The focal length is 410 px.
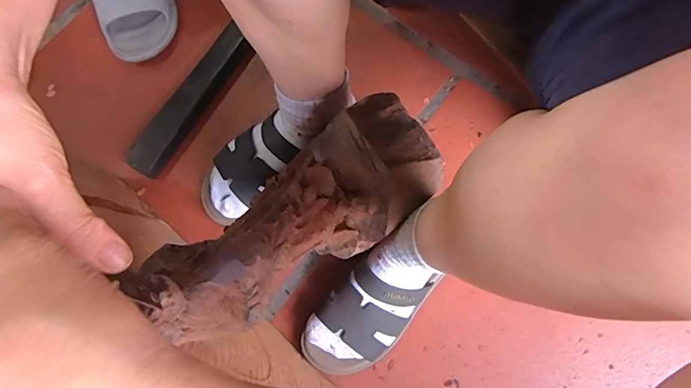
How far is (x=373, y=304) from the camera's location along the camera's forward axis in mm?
453

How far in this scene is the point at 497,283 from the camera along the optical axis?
0.828 feet

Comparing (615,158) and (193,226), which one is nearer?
(615,158)

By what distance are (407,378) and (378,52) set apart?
0.44 meters

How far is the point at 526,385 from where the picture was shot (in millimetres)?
492

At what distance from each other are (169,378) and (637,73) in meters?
0.16

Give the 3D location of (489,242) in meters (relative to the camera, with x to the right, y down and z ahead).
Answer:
(0.078, 0.026, 0.223)

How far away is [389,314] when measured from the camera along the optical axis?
0.47 meters

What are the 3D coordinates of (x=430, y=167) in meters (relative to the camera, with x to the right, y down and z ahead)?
(0.087, -0.027, 0.426)

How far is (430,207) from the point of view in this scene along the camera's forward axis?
1.223ft

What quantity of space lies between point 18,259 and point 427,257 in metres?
0.30

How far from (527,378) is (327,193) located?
350 mm

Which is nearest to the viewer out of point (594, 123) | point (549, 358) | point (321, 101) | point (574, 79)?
point (594, 123)

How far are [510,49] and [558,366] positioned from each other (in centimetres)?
38.0

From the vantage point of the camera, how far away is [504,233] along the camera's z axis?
0.20 m

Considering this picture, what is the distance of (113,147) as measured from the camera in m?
0.56

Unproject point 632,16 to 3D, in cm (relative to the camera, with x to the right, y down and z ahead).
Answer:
(9.8, -6.1, 14.2)

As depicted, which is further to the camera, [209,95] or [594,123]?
[209,95]

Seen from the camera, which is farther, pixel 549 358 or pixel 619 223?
pixel 549 358

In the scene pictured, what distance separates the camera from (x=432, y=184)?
434mm

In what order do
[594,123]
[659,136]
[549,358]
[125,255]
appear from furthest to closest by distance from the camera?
[549,358], [125,255], [594,123], [659,136]

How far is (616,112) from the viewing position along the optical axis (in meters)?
0.13

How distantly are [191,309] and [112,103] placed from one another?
17.01 inches
